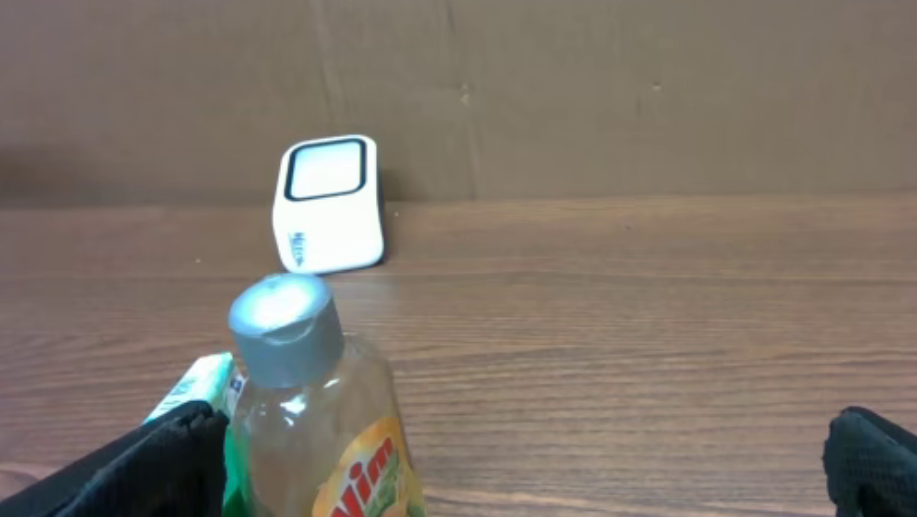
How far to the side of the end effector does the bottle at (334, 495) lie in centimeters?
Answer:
Left by 6.8 centimetres.
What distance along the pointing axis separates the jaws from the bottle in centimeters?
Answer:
About 6.8 centimetres.
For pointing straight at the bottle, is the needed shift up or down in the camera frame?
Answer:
Down.
